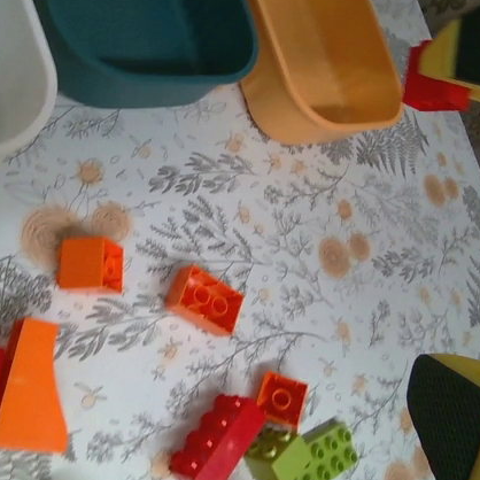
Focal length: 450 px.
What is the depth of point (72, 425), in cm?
26.4
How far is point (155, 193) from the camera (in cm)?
33.7
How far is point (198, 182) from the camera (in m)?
0.36
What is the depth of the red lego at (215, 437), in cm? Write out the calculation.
Real size ≈ 3.4 cm
Edges: (198, 426), (243, 455)
Size in the image = √((243 − 198)² + (455 − 426)²) = 54 px
Depth = focal length × real size ÷ size in the image = 450 × 3.4 ÷ 54 = 28.3 cm
